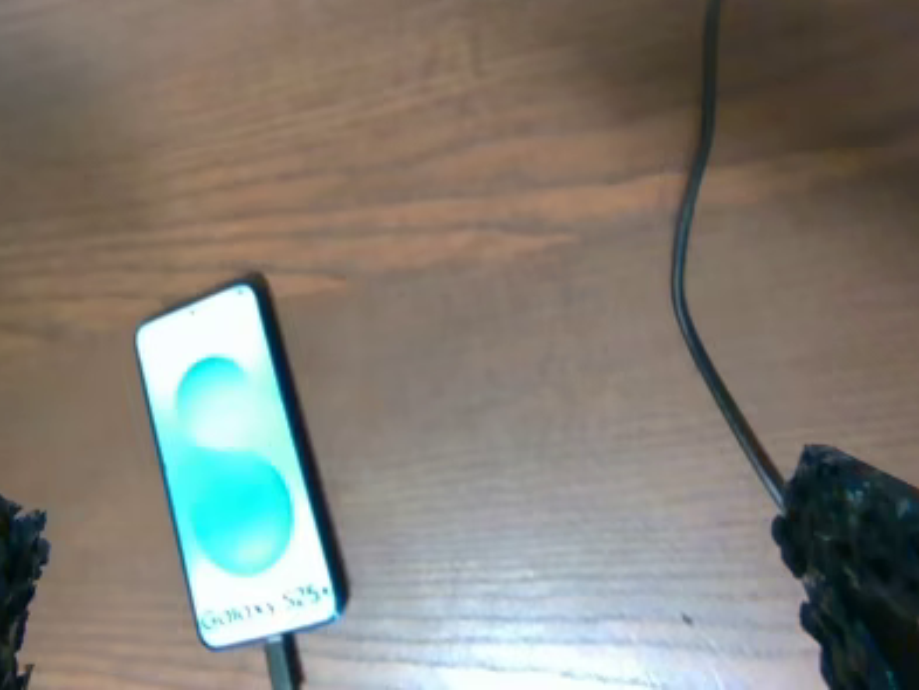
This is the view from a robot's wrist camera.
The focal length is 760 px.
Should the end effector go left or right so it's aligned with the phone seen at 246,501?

Should be left.

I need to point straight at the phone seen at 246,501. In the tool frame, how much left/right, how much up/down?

It's 6.1 cm to the left and 17.1 cm down in the gripper's frame.

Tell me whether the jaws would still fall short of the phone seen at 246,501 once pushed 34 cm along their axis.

No.

